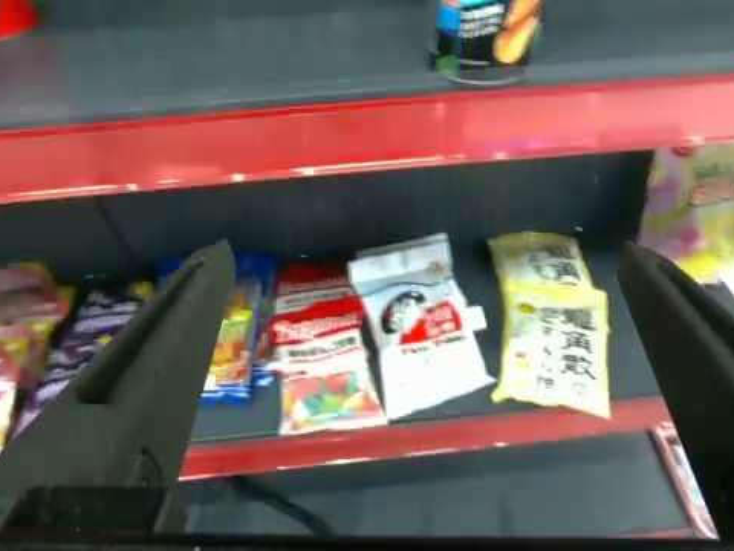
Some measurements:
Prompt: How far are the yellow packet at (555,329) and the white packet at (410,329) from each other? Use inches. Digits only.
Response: 7.4

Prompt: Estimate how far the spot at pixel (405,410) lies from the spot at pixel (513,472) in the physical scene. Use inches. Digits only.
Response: 17.8

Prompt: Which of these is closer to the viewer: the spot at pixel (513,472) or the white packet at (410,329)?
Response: white packet at (410,329)

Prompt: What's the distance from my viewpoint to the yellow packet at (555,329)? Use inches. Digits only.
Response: 25.3

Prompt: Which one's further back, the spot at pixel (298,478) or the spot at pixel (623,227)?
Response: spot at pixel (298,478)

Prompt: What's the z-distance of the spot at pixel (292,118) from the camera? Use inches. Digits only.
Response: 11.4

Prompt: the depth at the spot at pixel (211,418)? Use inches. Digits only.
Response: 24.1

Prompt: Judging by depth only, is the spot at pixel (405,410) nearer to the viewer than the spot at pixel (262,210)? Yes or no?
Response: yes

